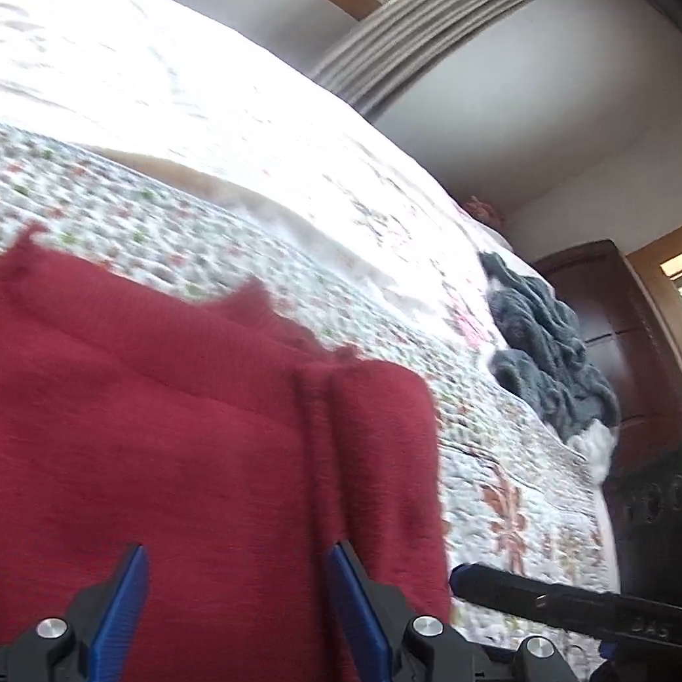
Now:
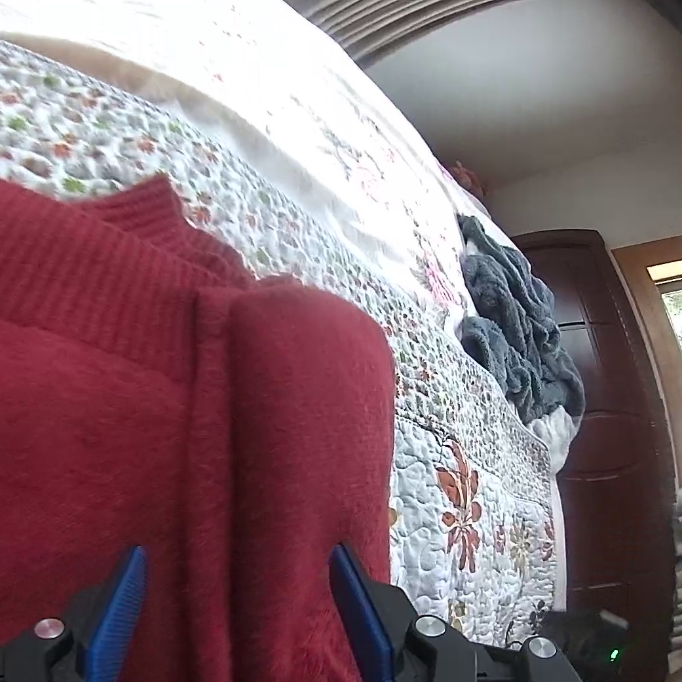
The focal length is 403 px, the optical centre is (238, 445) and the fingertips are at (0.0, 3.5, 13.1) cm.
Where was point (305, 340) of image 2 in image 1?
[376, 397]
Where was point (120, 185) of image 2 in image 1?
[225, 287]
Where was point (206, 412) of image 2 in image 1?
[316, 448]
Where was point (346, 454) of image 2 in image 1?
[410, 480]
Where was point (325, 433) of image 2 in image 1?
[397, 464]
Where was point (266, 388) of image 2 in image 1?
[355, 433]
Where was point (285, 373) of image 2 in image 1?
[365, 421]
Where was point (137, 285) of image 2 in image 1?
[260, 365]
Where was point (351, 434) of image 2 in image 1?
[413, 465]
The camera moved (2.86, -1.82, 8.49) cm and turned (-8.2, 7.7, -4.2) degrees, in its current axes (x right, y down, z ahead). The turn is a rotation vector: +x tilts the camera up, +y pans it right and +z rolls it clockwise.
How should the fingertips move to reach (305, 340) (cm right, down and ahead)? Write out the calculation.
Same point in image 1: (376, 397)
Lens distortion: too large to triangulate
Depth by eye ≈ 15.9 cm
Right of the camera ≈ 2.8 cm
Down from the camera ≈ -4.3 cm
Offset = (right, down, depth) - fingertips = (2.8, -4.3, 15.9) - (0.0, 3.5, 13.1) = (2.8, -7.8, 2.8) cm
Between the fingers? no
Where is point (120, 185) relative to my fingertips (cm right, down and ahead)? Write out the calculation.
Same point in image 1: (225, 287)
Lens distortion: too large to triangulate
Depth by eye ≈ 18.6 cm
Right of the camera ≈ -6.6 cm
Down from the camera ≈ -14.7 cm
Offset = (right, down, depth) - fingertips = (-6.6, -14.7, 18.6) - (0.0, 3.5, 13.1) = (-6.6, -18.2, 5.5) cm
Between the fingers? no
